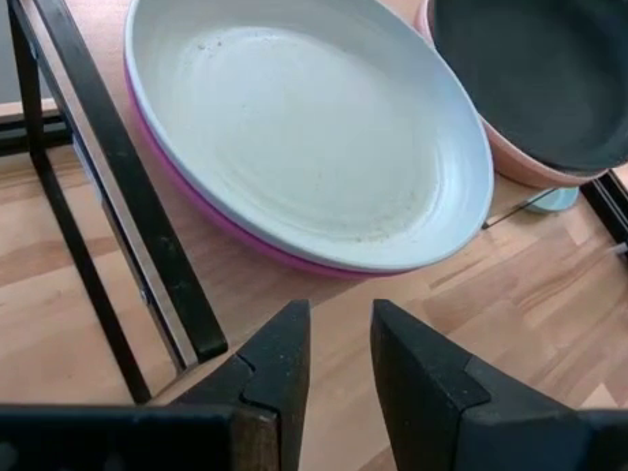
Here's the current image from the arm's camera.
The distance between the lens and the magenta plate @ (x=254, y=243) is 17.6 centimeters.
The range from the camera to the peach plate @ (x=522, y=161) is 29.9 centimeters.
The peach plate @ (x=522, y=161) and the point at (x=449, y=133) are 7.1 centimeters apart.
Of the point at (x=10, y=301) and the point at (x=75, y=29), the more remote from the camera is the point at (x=10, y=301).
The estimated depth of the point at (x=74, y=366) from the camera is 27.8 centimeters.
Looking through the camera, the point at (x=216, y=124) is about 20.8 centimeters away.
